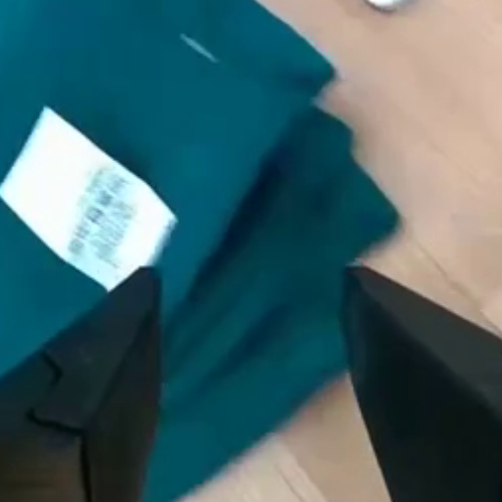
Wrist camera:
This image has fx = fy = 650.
Determine the physical width of the small white tag. Measure in inches. Digits only.

1.1

Quick one: depth of the small white tag? Measure in inches. Digits only.

6.2

